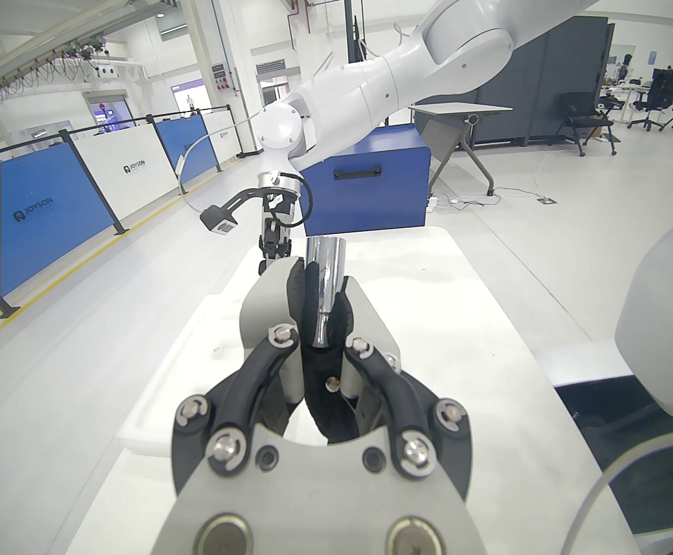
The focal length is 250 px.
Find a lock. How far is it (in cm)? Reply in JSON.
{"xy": [327, 263], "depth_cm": 12.5}
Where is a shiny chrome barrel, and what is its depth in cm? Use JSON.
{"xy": [325, 284], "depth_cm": 12.1}
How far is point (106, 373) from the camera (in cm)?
126.9
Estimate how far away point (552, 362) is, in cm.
62.5
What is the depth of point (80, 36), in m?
3.73
